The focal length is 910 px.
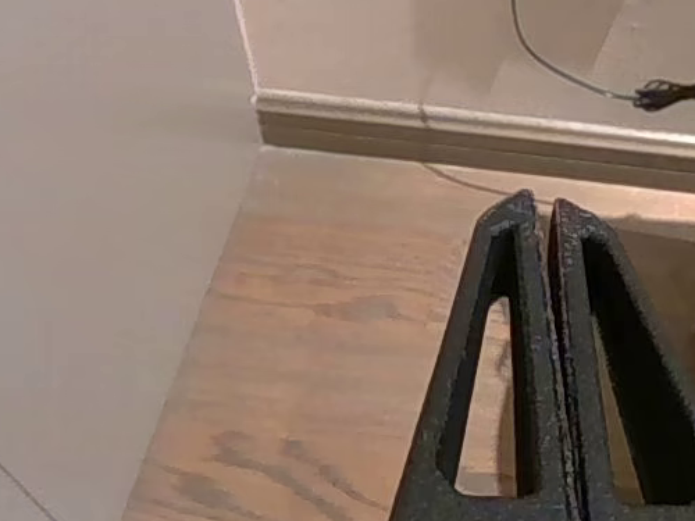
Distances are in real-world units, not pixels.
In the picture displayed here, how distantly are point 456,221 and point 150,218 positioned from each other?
1.109ft

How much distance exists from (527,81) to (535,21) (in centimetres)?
7.5

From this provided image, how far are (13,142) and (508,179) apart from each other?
0.568 meters

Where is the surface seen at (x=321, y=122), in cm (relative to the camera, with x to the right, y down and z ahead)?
(-2.7, -15.4, 102.0)

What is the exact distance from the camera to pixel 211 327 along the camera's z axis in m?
0.919

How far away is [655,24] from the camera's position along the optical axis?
82.1 cm

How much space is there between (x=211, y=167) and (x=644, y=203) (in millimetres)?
465

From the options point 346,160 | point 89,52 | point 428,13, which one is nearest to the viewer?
point 89,52

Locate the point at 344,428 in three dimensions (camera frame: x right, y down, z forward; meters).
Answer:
(-0.002, 0.155, 0.835)

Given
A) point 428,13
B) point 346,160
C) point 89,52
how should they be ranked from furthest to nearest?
point 346,160 > point 428,13 > point 89,52

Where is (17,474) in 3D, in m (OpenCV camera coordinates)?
(-0.222, 0.146, 0.647)

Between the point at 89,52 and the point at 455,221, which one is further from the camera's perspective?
the point at 455,221

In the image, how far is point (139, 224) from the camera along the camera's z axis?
0.783m

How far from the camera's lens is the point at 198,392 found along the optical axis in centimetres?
87.3

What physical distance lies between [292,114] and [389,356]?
31.1 centimetres

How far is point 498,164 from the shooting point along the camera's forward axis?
1009 millimetres

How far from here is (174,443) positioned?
843 mm

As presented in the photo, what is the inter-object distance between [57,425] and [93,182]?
0.593 ft

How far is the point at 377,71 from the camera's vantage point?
0.953 meters

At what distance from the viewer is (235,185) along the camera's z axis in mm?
988

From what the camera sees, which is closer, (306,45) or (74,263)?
(74,263)

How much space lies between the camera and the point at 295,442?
832mm

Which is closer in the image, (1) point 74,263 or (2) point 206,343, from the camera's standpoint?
(1) point 74,263
